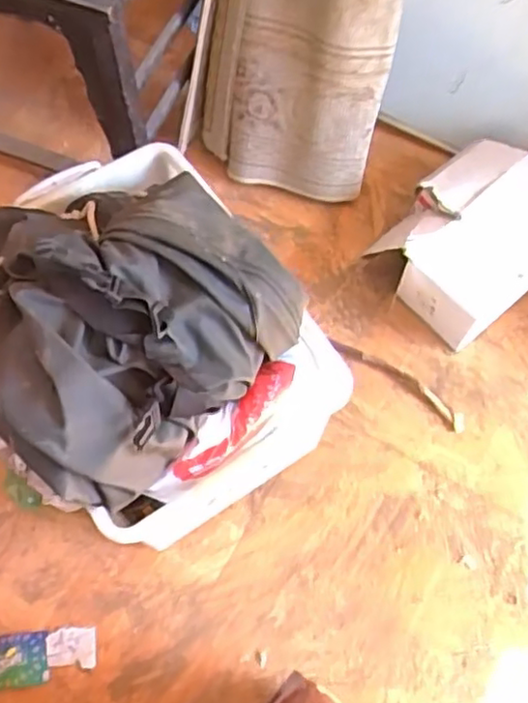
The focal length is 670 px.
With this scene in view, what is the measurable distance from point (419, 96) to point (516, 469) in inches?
30.60

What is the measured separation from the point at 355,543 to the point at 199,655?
295 mm

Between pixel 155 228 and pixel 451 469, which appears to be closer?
pixel 155 228

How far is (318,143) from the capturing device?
127.1 cm

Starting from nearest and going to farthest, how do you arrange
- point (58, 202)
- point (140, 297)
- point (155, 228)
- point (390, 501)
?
1. point (140, 297)
2. point (155, 228)
3. point (58, 202)
4. point (390, 501)

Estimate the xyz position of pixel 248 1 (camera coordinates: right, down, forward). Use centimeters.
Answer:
(-2.8, -62.2, 117.2)

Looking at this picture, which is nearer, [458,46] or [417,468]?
[417,468]

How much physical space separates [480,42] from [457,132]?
0.178 metres

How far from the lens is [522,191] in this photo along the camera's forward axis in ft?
3.962

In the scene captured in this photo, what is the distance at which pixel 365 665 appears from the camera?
1.026 m

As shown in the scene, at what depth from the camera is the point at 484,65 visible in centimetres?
130.1

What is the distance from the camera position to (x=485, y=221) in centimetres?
119.5

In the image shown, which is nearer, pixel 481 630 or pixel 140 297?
pixel 140 297

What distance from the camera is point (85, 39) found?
101.8 centimetres

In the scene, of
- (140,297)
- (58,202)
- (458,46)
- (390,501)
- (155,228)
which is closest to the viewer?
(140,297)

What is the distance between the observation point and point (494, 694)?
39.16 inches

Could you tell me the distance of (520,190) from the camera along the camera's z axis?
1.208m

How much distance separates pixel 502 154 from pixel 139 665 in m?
1.080

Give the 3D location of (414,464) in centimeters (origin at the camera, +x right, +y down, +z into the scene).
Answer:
(25.4, 19.1, 112.2)

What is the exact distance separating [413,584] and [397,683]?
0.475 ft

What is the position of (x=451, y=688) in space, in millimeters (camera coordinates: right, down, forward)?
(281, 504, 1002)

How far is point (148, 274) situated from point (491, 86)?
3.026ft

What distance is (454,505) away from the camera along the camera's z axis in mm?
1109
